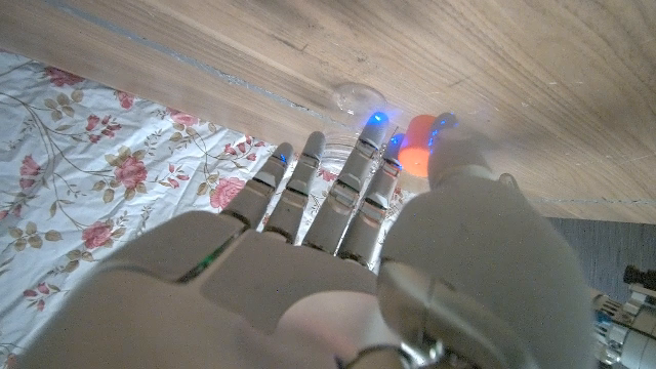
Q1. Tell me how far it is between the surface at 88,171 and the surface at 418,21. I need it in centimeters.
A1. 61.5cm

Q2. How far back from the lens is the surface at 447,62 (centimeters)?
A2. 20.3cm

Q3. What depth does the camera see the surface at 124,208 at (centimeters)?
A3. 47.1cm

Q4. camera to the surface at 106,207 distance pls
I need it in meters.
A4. 0.459m

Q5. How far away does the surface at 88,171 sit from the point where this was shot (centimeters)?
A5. 45.0cm

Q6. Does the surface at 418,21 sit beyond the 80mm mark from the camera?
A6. yep

